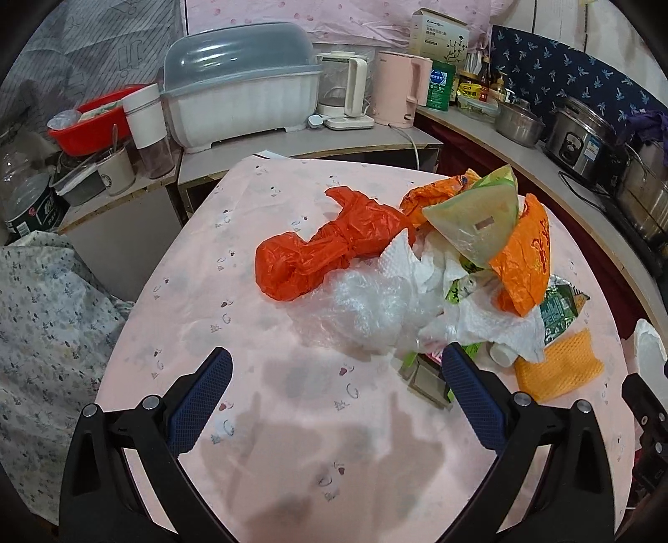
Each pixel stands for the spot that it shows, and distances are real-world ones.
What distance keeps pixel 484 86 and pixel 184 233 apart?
1.22 metres

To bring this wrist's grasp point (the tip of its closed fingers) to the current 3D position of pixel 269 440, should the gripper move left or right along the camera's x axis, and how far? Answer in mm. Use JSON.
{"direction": "left", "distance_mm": 49}

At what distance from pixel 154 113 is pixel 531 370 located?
2.285 feet

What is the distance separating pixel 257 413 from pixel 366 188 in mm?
334

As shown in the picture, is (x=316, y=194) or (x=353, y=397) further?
(x=316, y=194)

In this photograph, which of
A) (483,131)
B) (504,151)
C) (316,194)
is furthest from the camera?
(483,131)

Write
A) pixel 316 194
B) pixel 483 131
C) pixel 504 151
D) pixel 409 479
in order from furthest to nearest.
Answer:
pixel 483 131 → pixel 504 151 → pixel 316 194 → pixel 409 479

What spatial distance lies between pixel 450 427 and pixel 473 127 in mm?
819

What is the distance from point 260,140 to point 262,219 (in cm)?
34.9

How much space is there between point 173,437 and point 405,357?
0.19m

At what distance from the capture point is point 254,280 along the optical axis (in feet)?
0.84

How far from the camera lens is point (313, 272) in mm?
198

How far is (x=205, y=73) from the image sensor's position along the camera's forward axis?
15.47 inches

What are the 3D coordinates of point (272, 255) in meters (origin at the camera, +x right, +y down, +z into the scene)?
(-0.054, -0.014, 0.218)

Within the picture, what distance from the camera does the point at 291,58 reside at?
1.507ft

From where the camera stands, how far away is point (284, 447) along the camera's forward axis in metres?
0.16

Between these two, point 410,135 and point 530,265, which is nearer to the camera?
point 530,265

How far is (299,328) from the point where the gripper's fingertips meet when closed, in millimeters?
99

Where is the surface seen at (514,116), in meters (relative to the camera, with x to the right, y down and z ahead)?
(0.574, -0.494, 0.558)

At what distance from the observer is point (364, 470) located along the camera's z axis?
14.6cm

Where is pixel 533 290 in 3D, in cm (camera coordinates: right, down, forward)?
(15.8, 1.6, 15.9)

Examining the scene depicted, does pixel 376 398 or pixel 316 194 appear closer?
pixel 376 398

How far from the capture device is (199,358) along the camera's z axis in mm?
197

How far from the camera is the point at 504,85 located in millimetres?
713

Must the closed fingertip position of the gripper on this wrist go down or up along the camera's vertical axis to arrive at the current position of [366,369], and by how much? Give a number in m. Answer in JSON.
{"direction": "down", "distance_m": 0.046}

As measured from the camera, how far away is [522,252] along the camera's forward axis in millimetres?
157

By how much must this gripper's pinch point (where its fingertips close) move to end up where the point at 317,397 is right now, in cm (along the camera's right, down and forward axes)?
(-1.3, 6.4, 5.4)
